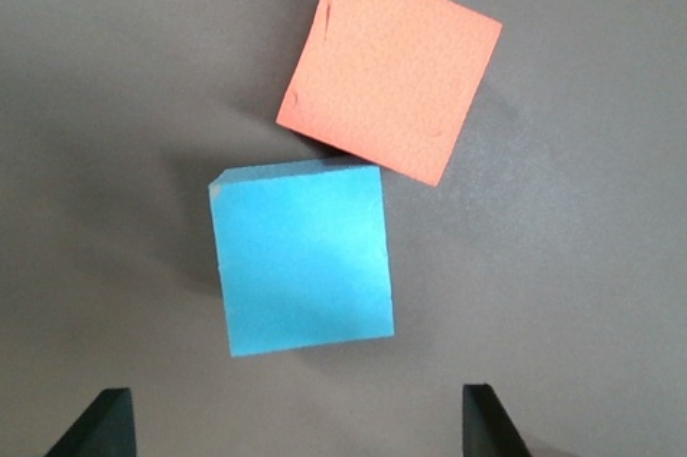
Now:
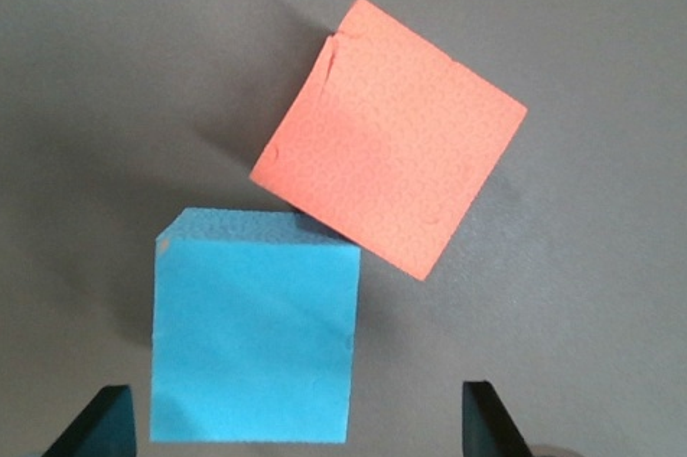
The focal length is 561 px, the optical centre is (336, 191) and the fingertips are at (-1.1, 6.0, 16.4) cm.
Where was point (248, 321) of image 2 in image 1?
[296, 244]
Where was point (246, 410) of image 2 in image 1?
[307, 319]
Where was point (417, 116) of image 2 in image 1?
[408, 46]
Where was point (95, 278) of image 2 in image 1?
[159, 243]
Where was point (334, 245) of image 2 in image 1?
[356, 169]
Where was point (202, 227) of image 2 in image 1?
[244, 175]
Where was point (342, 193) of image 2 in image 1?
[356, 122]
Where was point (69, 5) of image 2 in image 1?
[96, 11]
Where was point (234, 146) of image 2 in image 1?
[258, 109]
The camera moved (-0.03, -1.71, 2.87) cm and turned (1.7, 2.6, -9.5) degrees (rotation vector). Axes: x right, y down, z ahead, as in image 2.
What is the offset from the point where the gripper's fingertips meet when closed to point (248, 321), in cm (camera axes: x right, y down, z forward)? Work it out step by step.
Match in image 1: (296, 244)
Lens distortion: small
Corrected for the turn = (296, 244) rotated by (-1.7, -2.6, 9.5) degrees = (261, 252)
Disparity in y = 252 - 321 = -69 px
Pixels from centre = 252 - 191 = 61 px
Depth = (focal length * move down - pixels from centre * move ahead) / disparity = (561 * (-1.71) - 61 * 2.87) / (-69) = (-959.31 - 175.07) / (-69) = -1134.38 / (-69) = 16.4 cm
Right of the camera = (x - centre x) * depth / focal length = (248 - 336) * 16.4 / 561 = -2.6 cm
Down from the camera = (y - centre y) * depth / focal length = (321 - 191) * 16.4 / 561 = 3.8 cm
Offset = (right, down, depth) - fingertips = (-2.6, 3.8, 16.4) - (-1.1, 6.0, 16.4) = (-1.5, -2.2, 0.0) cm
If I closed now, would that point be between the fingertips? no
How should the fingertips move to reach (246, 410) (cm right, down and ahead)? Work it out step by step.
Match in image 1: (307, 319)
Lens distortion: small
Corrected for the turn = (307, 319) rotated by (-1.7, -2.6, 9.5) degrees = (259, 328)
Disparity in y = 328 - 410 = -82 px
Pixels from centre = 328 - 191 = 137 px
Depth = (focal length * move down - pixels from centre * move ahead) / disparity = (561 * (-1.71) - 137 * 2.87) / (-82) = (-959.31 - 393.19) / (-82) = -1352.5 / (-82) = 16.5 cm
Right of the camera = (x - centre x) * depth / focal length = (246 - 336) * 16.5 / 561 = -2.6 cm
Down from the camera = (y - centre y) * depth / focal length = (410 - 191) * 16.5 / 561 = 6.4 cm
Offset = (right, down, depth) - fingertips = (-2.6, 6.4, 16.5) - (-1.1, 6.0, 16.4) = (-1.5, 0.4, 0.1) cm
If I closed now, would that point be between the fingertips? yes
